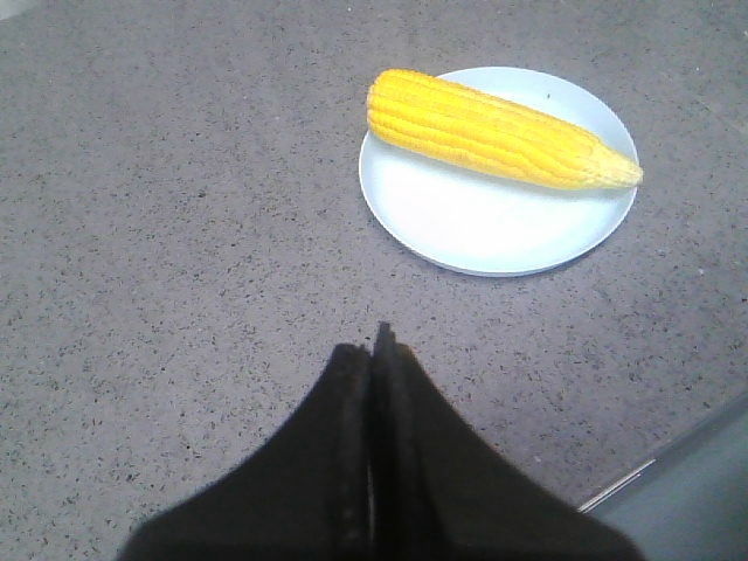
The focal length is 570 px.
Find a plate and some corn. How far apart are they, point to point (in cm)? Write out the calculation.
Plate: pixel (473, 222), depth ≈ 37.9 cm
Corn: pixel (448, 122), depth ≈ 36.8 cm
Offset in the image plane ≈ 6.6 cm
Depth offset = 37.9 − 36.8 = 1.1 cm
Distance = √(offset in the image plane² + depth offset²) = √(6.6² + 1.1²) = 6.7 cm
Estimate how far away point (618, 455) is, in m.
0.295
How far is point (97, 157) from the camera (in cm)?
45.3
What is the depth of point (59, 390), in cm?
34.4
